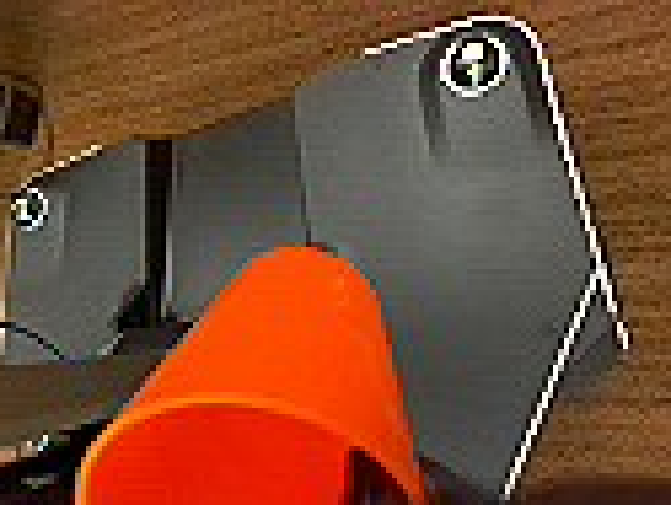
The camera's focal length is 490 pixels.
Distance from camera: which is greater, the spot at (276, 389) or the spot at (217, 61)? -> spot at (217, 61)
Which one's further back, the spot at (480, 239) or the spot at (2, 142)? -> spot at (2, 142)
What's the distance from my viewpoint to the spot at (389, 394) in inches? Number only. -> 4.6
For this image, determine the depth of the spot at (373, 190). (Unit: inches) Number only. -> 17.4
For this image, determine the depth of the spot at (534, 77). (Unit: inches) Number only. -> 16.2
